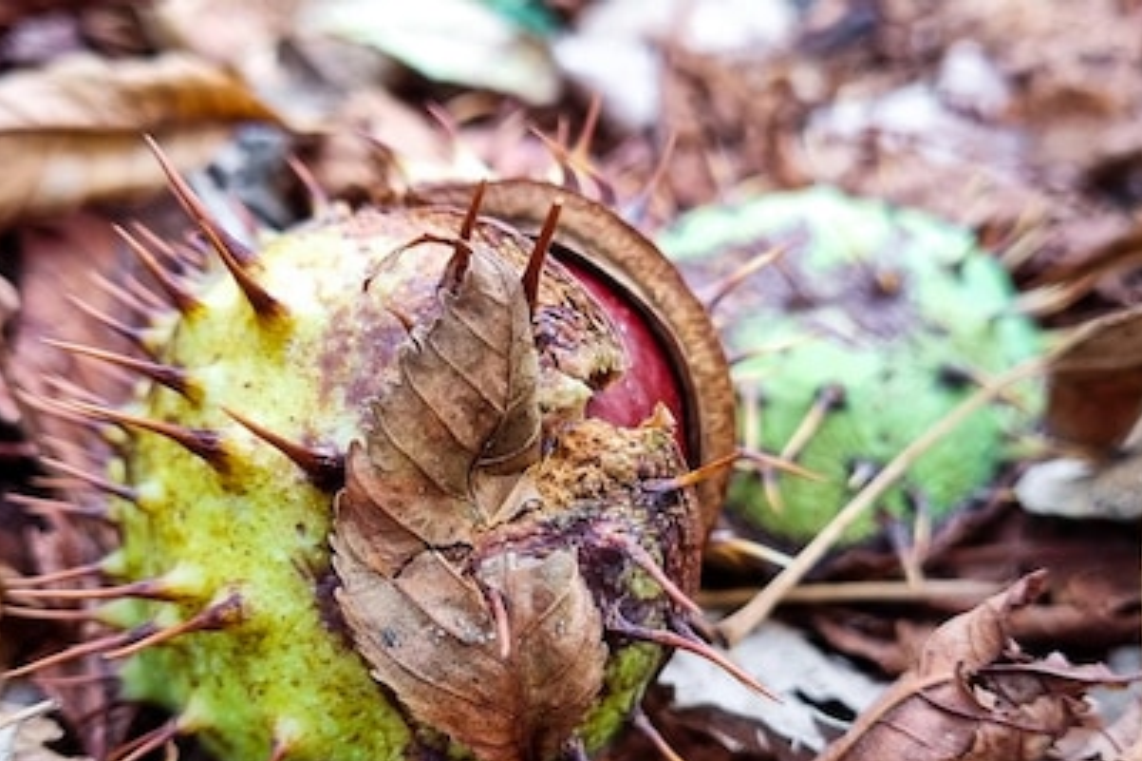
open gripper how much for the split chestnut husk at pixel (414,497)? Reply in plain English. The split chestnut husk at pixel (414,497) is roughly 5 cm across.
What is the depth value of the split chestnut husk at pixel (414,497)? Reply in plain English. Along the camera's viewing axis, the split chestnut husk at pixel (414,497) is 18 cm out.
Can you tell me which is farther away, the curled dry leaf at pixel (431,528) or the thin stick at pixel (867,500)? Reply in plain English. As for the curled dry leaf at pixel (431,528) and the thin stick at pixel (867,500), the farther away is the thin stick.
